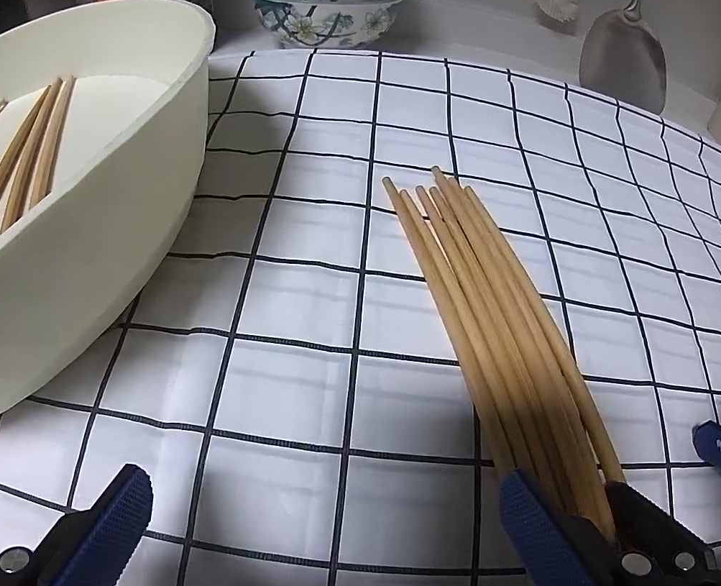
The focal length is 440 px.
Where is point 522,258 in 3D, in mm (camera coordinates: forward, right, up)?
(204, 79, 18)

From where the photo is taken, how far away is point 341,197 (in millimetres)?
214

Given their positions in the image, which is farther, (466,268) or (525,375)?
(466,268)

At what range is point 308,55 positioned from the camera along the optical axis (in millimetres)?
279

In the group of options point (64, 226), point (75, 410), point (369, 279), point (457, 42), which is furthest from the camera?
point (457, 42)

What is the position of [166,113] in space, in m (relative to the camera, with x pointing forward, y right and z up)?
(0.120, -0.059, 0.058)

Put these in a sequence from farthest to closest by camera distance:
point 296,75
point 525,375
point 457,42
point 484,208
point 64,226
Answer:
point 457,42, point 296,75, point 484,208, point 525,375, point 64,226

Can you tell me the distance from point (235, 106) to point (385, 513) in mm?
246

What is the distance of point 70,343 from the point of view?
12.8 centimetres

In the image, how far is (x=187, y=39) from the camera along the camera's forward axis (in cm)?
19.4

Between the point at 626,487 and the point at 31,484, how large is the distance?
218 millimetres

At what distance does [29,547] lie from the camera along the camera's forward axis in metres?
0.101

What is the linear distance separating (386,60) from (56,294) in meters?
0.259

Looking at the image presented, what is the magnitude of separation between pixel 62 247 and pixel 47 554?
7.9cm

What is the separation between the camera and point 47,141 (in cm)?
19.3

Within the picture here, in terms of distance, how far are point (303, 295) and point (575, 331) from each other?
0.121 metres

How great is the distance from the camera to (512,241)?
0.689 ft

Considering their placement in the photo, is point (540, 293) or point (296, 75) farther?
point (296, 75)

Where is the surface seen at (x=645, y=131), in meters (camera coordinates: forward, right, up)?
(0.286, 0.230, 0.136)

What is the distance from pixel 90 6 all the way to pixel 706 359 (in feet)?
1.405

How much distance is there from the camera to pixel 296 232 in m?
0.197

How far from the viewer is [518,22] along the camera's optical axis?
1.161ft

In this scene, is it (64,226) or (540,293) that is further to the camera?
(540,293)
